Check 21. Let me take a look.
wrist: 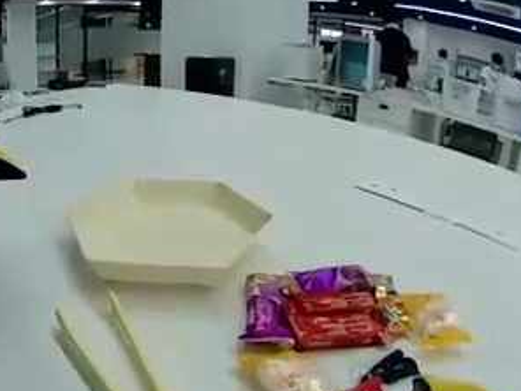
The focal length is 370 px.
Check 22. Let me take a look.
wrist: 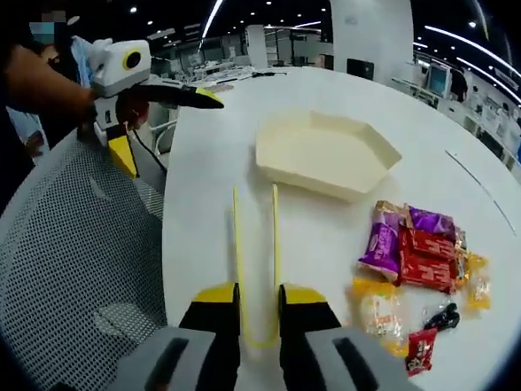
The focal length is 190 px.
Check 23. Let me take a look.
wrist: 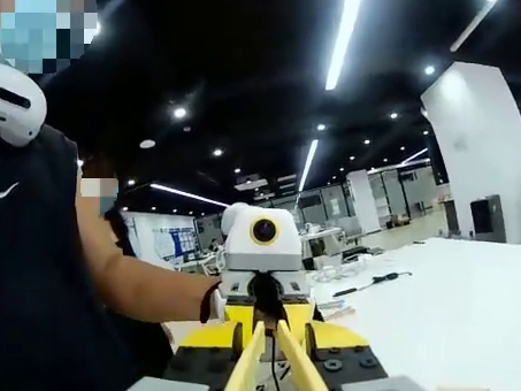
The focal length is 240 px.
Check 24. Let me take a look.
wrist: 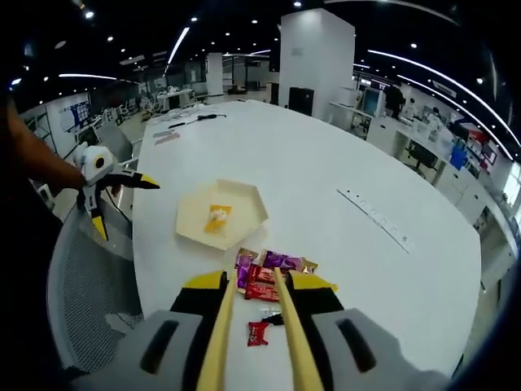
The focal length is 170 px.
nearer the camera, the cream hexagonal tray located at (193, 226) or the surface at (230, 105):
the cream hexagonal tray located at (193, 226)
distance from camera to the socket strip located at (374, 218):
1.3 feet
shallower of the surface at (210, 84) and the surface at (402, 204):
the surface at (402, 204)
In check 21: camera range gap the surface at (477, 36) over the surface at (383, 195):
15.8 feet
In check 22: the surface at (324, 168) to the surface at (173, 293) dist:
0.7 feet
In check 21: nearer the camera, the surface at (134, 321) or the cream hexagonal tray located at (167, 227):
the surface at (134, 321)
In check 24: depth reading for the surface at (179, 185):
1.6 feet
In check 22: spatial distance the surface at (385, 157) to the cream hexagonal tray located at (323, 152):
0.3 feet
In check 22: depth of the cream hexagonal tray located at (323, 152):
0.9 feet
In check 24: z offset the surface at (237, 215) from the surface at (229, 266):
0.3 feet
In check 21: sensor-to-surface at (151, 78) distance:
12.2 feet
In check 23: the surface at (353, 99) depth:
10.1 feet
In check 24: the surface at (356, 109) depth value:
6.5 feet
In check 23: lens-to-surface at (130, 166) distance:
12.3 feet
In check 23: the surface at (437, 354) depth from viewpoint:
1.2 feet
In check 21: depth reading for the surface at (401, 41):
12.9 feet
